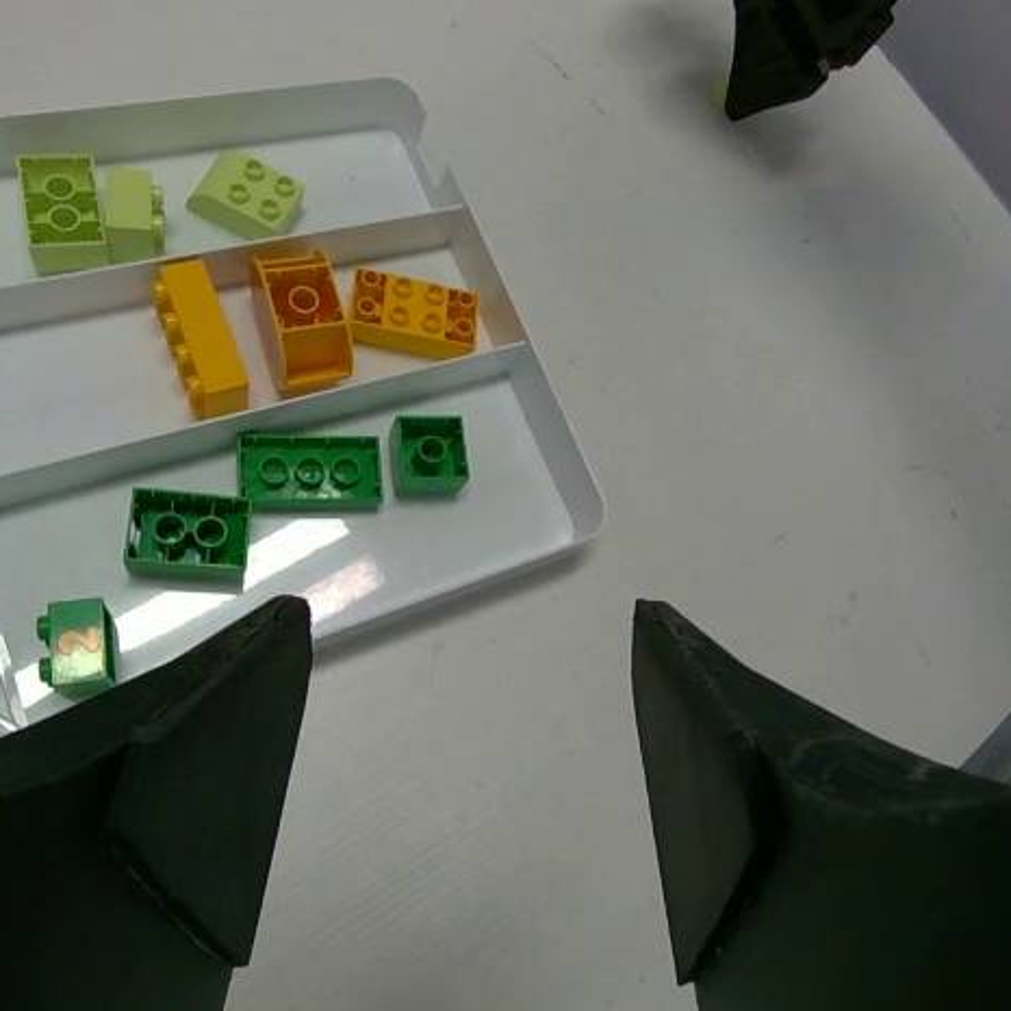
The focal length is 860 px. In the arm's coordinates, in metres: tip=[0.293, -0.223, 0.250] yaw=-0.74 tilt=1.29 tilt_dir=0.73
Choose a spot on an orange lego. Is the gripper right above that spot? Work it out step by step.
Orange lego: pixel (194, 320)
Spot straight below the gripper: (308, 760)
Error right in the image ≈ -0.070 m
Error up in the image ≈ 0.177 m
Image right, in the arm's axes = (cos(yaw), sin(yaw)) = (cos(-0.74), sin(-0.74)) = (0.738, -0.674)
Image up, in the arm's axes = (-sin(yaw), cos(yaw)) = (0.674, 0.738)
Move = error right × image right + error up × image up = -0.070 × (0.738, -0.674) + 0.177 × (0.674, 0.738) = (0.068, 0.178) m
Goal = tip + move = (0.293, -0.223) + (0.068, 0.178) = (0.361, -0.045) m
Length of the move = √(0.068² + 0.178²) = 0.191 m
Lined up (within 0.02 m)? 0.191 ≥ 0.02, so no
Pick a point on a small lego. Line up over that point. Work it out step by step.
Small lego: pixel (241, 194)
Spot straight below the gripper: (308, 760)
Error right in the image ≈ -0.058 m
Error up in the image ≈ 0.257 m
Image right, in the arm's axes = (cos(yaw), sin(yaw)) = (cos(-0.74), sin(-0.74)) = (0.738, -0.674)
Image up, in the arm's axes = (-sin(yaw), cos(yaw)) = (0.674, 0.738)
Move = error right × image right + error up × image up = -0.058 × (0.738, -0.674) + 0.257 × (0.674, 0.738) = (0.130, 0.229) m
Goal = tip + move = (0.293, -0.223) + (0.130, 0.229) = (0.423, 0.006) m
Length of the move = √(0.130² + 0.229²) = 0.263 m
Lined up to begin with (within 0.02 m)? 0.263 ≥ 0.02, so no
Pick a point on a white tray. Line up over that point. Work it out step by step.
White tray: pixel (40, 389)
Spot straight below the gripper: (308, 760)
Error right in the image ≈ -0.130 m
Error up in the image ≈ 0.150 m
Image right, in the arm's axes = (cos(yaw), sin(yaw)) = (cos(-0.74), sin(-0.74)) = (0.738, -0.674)
Image up, in the arm's axes = (-sin(yaw), cos(yaw)) = (0.674, 0.738)
Move = error right × image right + error up × image up = -0.130 × (0.738, -0.674) + 0.150 × (0.674, 0.738) = (0.005, 0.198) m
Goal = tip + move = (0.293, -0.223) + (0.005, 0.198) = (0.298, -0.025) m
Length of the move = √(0.005² + 0.198²) = 0.198 m
Lined up to begin with (within 0.02 m)? 0.198 ≥ 0.02, so no
